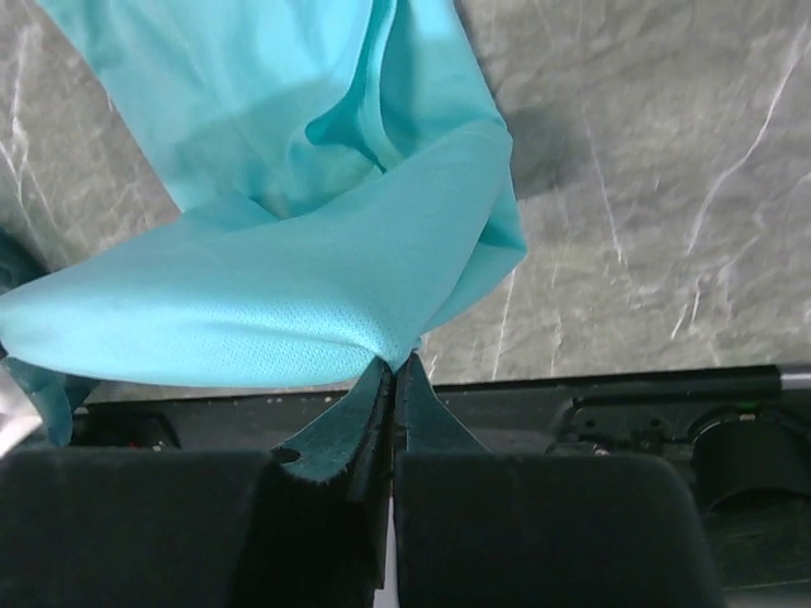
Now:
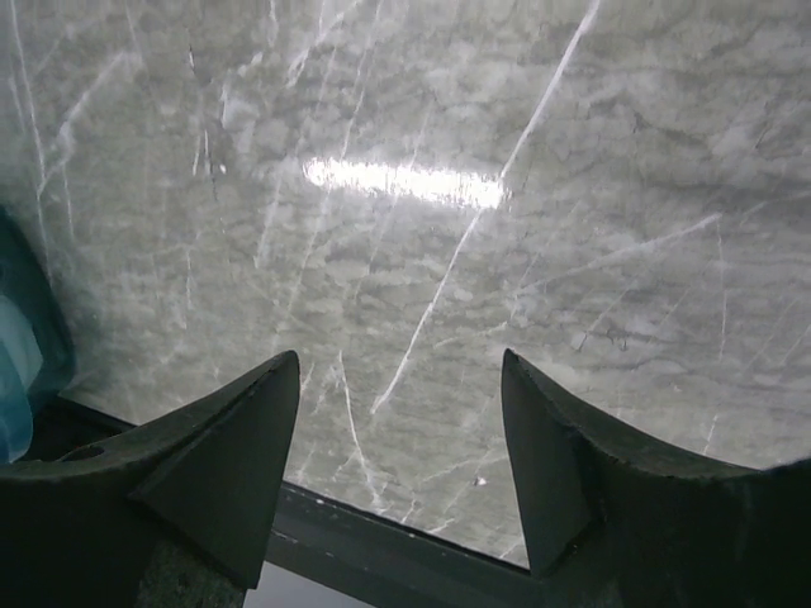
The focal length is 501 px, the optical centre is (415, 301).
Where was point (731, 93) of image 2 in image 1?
out of view
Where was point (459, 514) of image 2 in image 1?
[438, 347]
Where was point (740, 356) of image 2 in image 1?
[567, 32]
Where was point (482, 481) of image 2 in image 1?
hidden
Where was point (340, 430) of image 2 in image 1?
hidden
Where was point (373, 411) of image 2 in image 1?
hidden
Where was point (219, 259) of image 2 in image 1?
[158, 182]
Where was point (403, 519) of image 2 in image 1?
hidden
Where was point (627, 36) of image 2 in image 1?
out of view
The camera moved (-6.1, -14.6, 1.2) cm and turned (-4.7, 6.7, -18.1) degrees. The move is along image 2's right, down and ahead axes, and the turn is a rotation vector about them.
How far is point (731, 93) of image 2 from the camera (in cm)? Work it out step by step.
Match in image 1: out of view, so can't triangulate
Depth by eye ≈ 17.7 cm
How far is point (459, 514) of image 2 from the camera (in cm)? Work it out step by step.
Match in image 1: (438, 347)
Lens distortion: small
Without the rotation = (438, 347) rotated by (4.7, -6.7, 18.1) degrees = (371, 302)
Shift in y = 302 - 514 = -212 px
Pixels from centre = 302 - 301 = 1 px
Depth = (focal length · move down - pixels from centre · move ahead) / shift = (501 · (-14.6) - 1 · 1.2) / (-212) = (-7314.6 - 1.2) / (-212) = -7315.8 / (-212) = 34.5 cm
